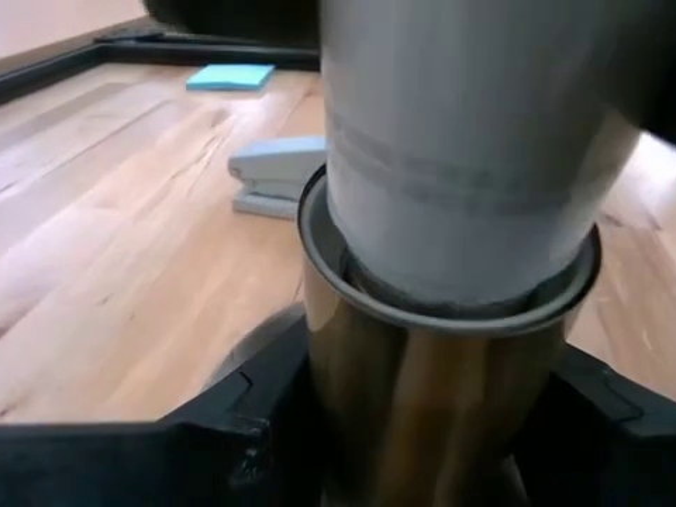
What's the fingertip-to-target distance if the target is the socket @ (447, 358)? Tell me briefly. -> Close to 2.0 inches.
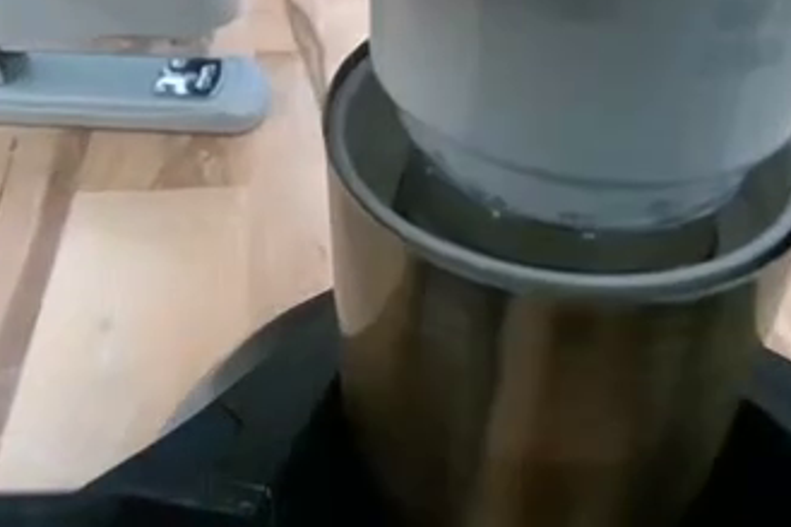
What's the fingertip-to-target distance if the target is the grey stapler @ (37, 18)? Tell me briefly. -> Close to 6.4 inches.
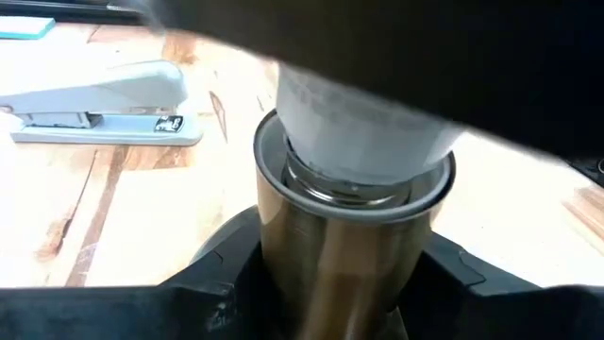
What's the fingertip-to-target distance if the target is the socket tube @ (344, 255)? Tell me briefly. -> Close to 1.9 inches.
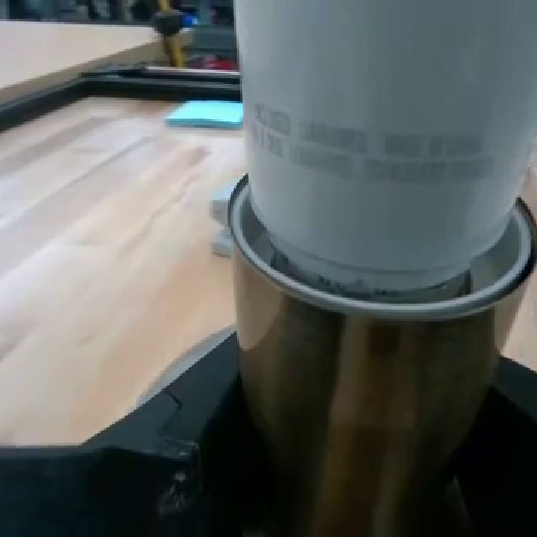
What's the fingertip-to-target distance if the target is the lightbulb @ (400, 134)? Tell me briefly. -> Close to 2.7 inches.
